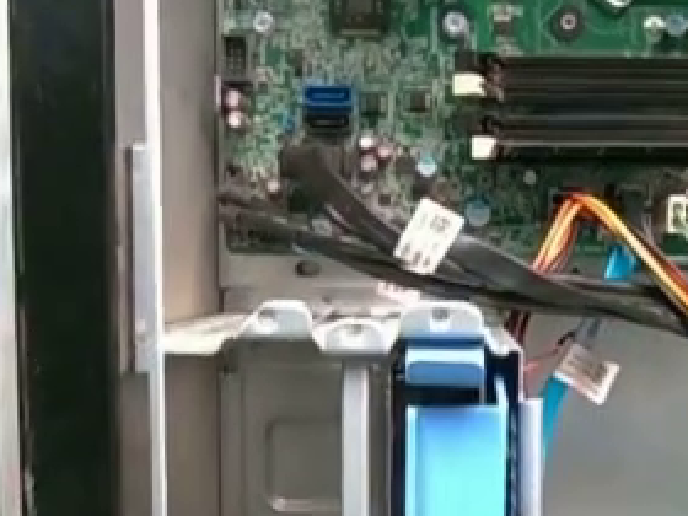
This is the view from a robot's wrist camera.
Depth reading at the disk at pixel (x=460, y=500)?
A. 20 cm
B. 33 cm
A

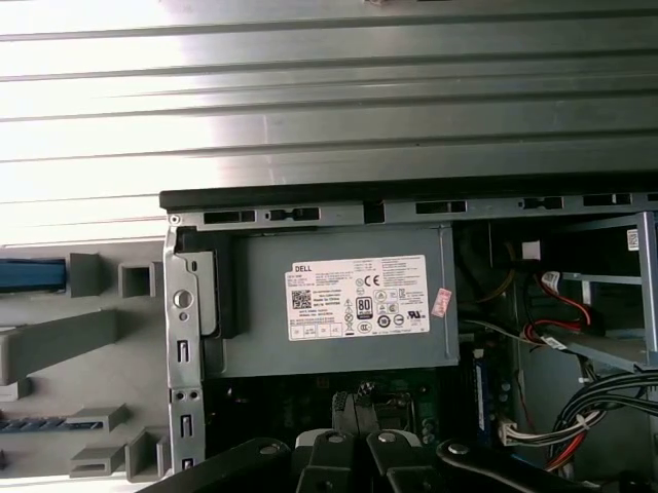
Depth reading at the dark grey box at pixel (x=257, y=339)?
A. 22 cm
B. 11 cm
A

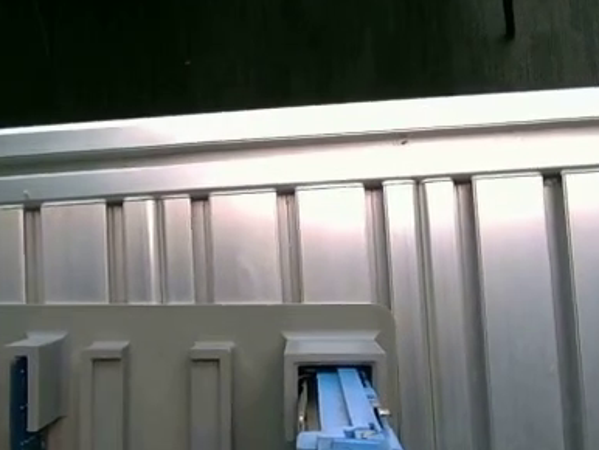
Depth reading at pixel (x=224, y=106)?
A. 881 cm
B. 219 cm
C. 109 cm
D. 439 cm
C

